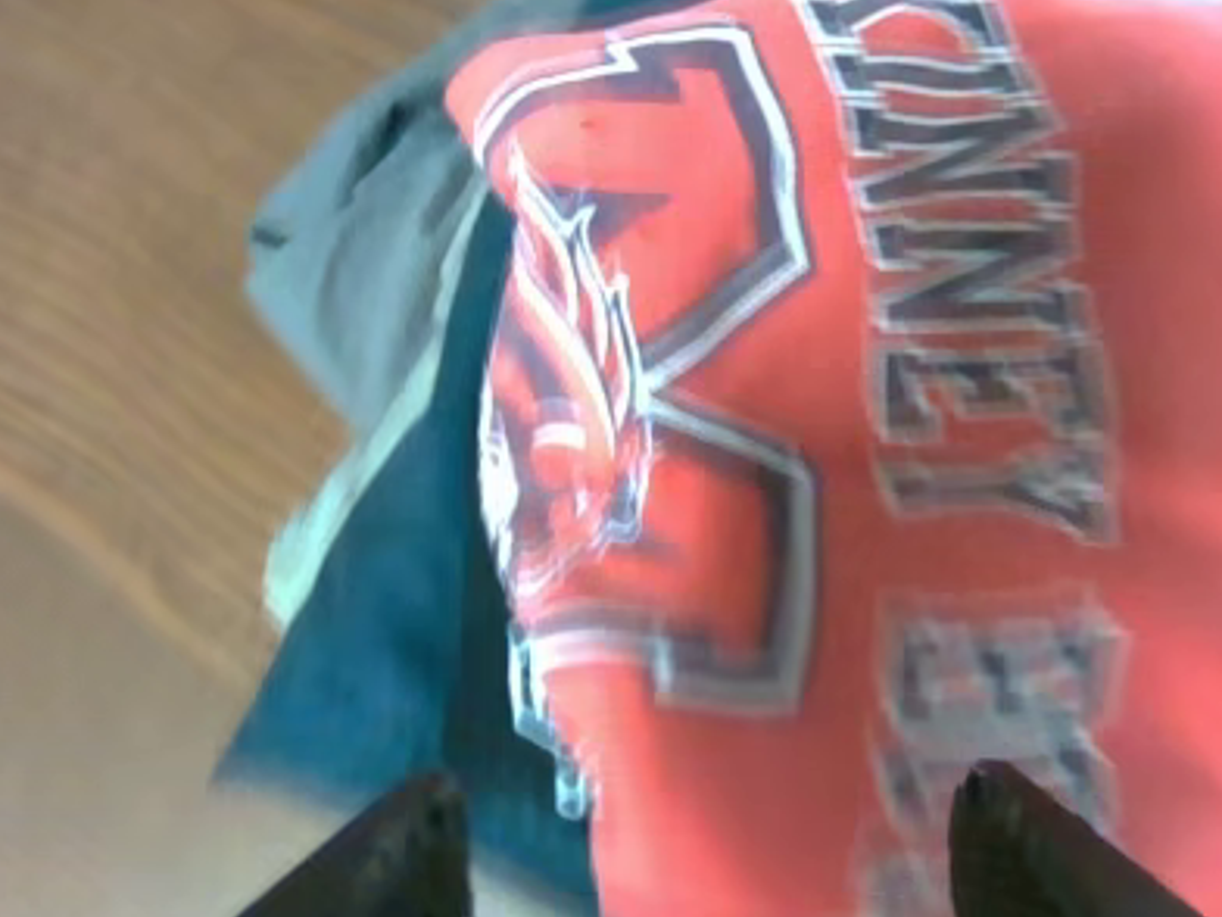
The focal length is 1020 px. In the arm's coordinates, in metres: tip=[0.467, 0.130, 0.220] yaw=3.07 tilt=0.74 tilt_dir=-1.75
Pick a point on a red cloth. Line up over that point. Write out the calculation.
Red cloth: at (992, 469)
Spot straight below the gripper: (657, 783)
Error right in the image: about 0.067 m
Error up in the image: about 0.061 m
Image right, in the arm's axes = (cos(yaw), sin(yaw)) = (cos(3.07), sin(3.07)) = (-0.997, 0.072)
Image up, in the arm's axes = (-sin(yaw), cos(yaw)) = (-0.072, -0.997)
Move = error right * image right + error up * image up = 0.067 * (-0.997, 0.072) + 0.061 * (-0.072, -0.997) = (-0.071, -0.056) m
Target = tip + move = (0.467, 0.130) + (-0.071, -0.056) = (0.396, 0.074) m
Distance to move = sqrt((-0.071)^2 + (-0.056)^2) = 0.090 m
Lined up before moving (within 0.02 m)? 0.090 >= 0.02, so no
